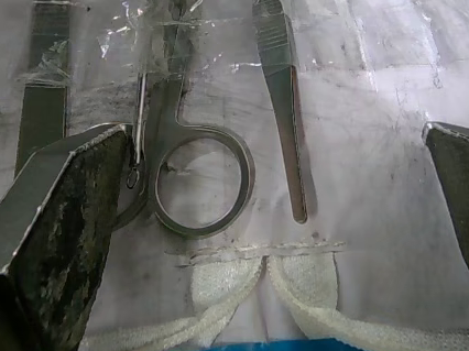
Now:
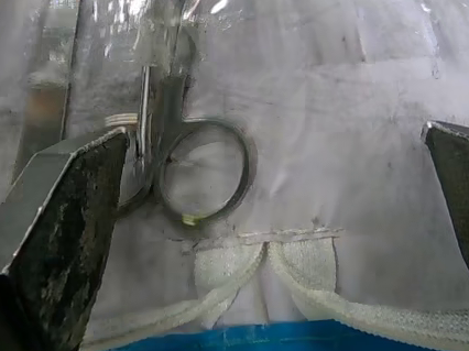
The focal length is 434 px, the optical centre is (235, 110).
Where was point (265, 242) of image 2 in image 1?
[265, 256]
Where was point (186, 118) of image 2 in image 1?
[184, 124]
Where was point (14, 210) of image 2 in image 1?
on the gripper
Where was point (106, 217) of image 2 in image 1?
on the gripper
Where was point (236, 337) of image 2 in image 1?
out of view
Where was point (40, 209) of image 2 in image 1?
on the gripper
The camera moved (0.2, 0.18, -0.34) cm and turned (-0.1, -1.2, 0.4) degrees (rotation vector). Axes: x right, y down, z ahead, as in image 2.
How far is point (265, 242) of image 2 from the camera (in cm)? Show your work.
Same point in image 1: (265, 256)
Lens distortion: small
Without the rotation = (265, 256) rotated by (0.1, 1.2, -0.4) degrees = (275, 255)
Parallax in y = 255 - 242 = 13 px
Pixels from centre = 255 - 110 = 145 px
Depth = (focal length * move down - pixels from centre * move ahead) / parallax = (434 * 0.18 - 145 * (-0.34)) / 13 = (78.12 - (-49.3)) / 13 = 127.42 / 13 = 9.8 cm
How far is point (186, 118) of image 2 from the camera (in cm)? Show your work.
Same point in image 1: (184, 124)
Lens distortion: small
Without the rotation = (184, 124) rotated by (0.1, 1.2, -0.4) degrees = (193, 124)
Parallax in x = 193 - 186 = 7 px, too small to triangulate
Depth by eye ~ 11.6 cm
